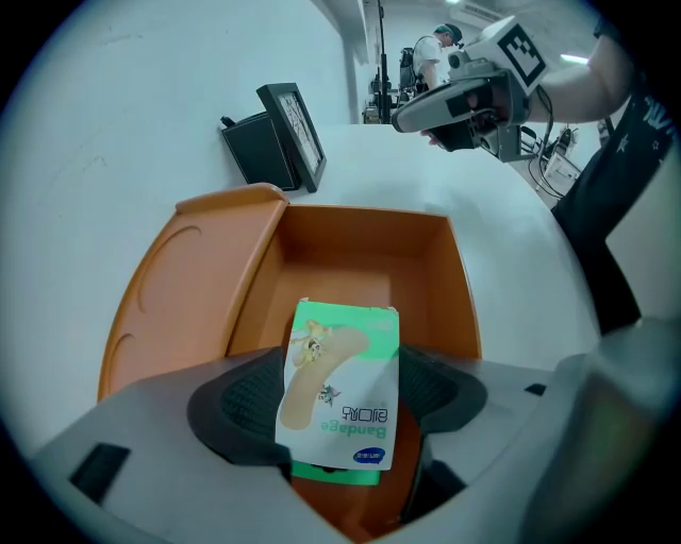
the depth at the open orange container at (363, 255), in cm? approximately 16.9 cm
What's the distance from my viewpoint to the point at (361, 362), in cm? approximately 8.4 cm
Depth of the point at (236, 160) from the viewer, in cm? approximately 21.4 cm
